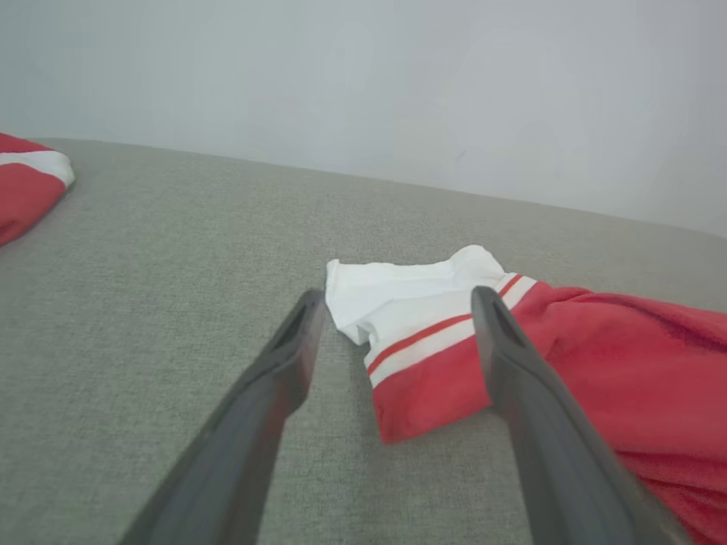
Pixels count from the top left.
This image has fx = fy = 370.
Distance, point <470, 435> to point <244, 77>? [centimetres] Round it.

54

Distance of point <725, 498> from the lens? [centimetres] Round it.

14

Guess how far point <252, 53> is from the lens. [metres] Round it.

0.51

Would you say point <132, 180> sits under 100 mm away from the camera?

no

